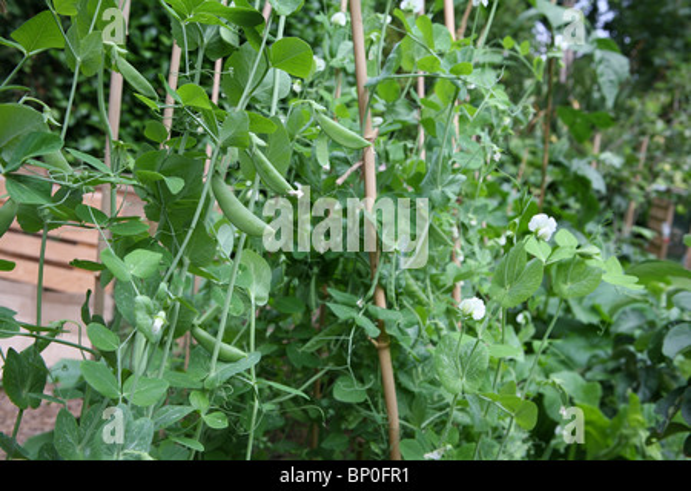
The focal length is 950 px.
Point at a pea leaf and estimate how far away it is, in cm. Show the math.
Pixel: (461, 362)
Edge pixels: (455, 333), (466, 390)
Size in pixels = sqrt((466 - 455)^2 + (390 - 333)^2) = 58 px
Real size: about 5.9 cm
Depth = focal length * real size / size in pixels = 950 * 5.9 / 58 = 96.6 cm
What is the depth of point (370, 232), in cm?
104.6
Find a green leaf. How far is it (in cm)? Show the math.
Pixel: (516, 278)
Edge pixels: (502, 306), (524, 246)
Size in pixels = sqrt((524 - 502)^2 + (306 - 246)^2) = 64 px
Real size: about 6.5 cm
Depth = focal length * real size / size in pixels = 950 * 6.5 / 64 = 96.5 cm
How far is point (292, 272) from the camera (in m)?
1.17
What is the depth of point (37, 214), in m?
0.85
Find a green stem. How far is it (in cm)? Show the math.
Pixel: (254, 385)
Edge pixels: (251, 459), (254, 298)
Size in pixels = sqrt((254 - 251)^2 + (459 - 298)^2) = 161 px
Real size: about 15.7 cm
Depth = focal length * real size / size in pixels = 950 * 15.7 / 161 = 92.6 cm
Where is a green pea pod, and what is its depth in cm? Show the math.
Pixel: (237, 209)
Edge pixels: (212, 177), (261, 235)
Size in pixels = sqrt((261 - 212)^2 + (235 - 177)^2) = 76 px
Real size: about 6.6 cm
Depth = focal length * real size / size in pixels = 950 * 6.6 / 76 = 82.5 cm
